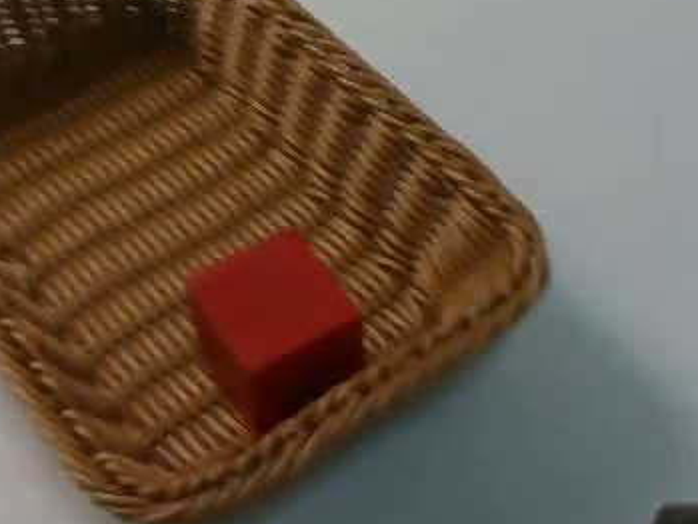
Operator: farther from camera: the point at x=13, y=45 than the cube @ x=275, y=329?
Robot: Yep
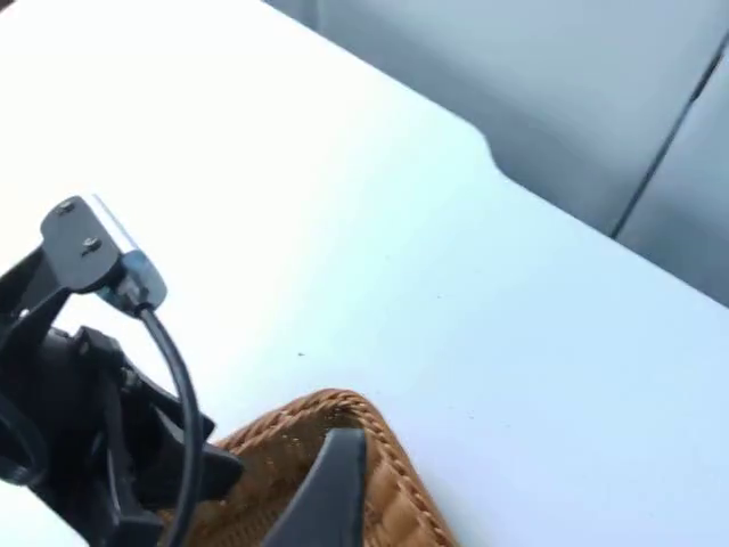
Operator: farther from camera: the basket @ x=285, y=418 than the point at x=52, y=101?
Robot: Nope
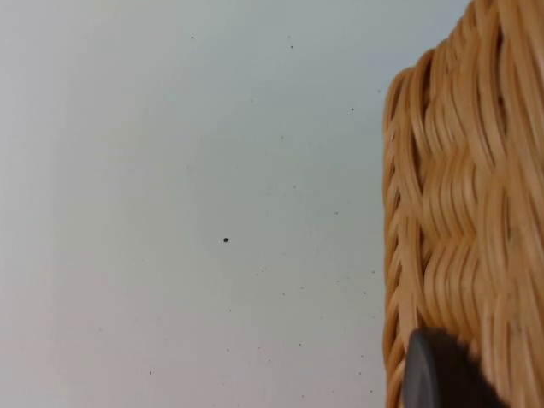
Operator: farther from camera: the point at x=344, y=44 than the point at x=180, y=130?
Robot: Yep
